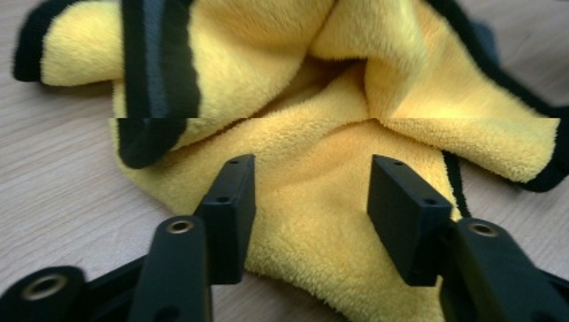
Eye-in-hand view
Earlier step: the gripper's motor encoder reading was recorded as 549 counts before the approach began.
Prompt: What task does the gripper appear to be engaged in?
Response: Handling or picking up a cloth

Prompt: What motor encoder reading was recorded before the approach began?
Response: 549 counts

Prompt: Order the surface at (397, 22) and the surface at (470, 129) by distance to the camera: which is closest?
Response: The surface at (397, 22)

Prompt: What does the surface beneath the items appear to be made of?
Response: Wood or wood-effect laminate

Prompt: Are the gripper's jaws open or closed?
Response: Open

